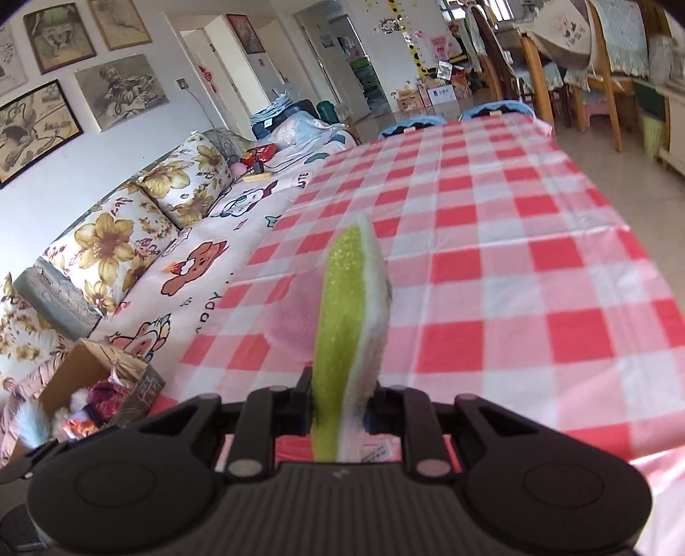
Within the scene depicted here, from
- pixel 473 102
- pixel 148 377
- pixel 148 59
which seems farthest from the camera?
pixel 473 102

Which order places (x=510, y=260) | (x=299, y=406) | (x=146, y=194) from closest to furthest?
(x=299, y=406)
(x=510, y=260)
(x=146, y=194)

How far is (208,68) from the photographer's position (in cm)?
214.2

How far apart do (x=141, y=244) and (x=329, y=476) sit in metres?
1.249

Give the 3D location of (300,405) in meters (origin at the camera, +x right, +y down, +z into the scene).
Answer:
(-0.013, 0.033, 0.096)

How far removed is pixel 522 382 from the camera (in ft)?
0.640

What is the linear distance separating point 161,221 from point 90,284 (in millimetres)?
405

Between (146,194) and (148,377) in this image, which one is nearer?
(148,377)

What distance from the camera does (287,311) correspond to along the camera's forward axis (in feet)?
0.887

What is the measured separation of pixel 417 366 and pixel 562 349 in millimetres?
118

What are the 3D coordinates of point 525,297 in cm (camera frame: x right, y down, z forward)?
(16.2, -0.3, 24.9)

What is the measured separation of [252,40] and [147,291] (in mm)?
2916

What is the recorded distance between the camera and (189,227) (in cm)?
124.0

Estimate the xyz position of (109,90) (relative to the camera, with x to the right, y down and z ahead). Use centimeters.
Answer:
(-124.8, -113.5, 109.2)

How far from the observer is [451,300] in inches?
11.25

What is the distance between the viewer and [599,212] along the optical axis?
0.901 ft

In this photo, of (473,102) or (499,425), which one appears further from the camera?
(473,102)

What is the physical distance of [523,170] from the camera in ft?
1.353

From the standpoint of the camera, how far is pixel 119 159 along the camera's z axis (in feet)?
4.024

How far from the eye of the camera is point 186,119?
1.625 metres

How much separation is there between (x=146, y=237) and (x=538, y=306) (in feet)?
4.088

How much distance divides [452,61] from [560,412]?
4.081m

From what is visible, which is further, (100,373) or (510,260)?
(100,373)
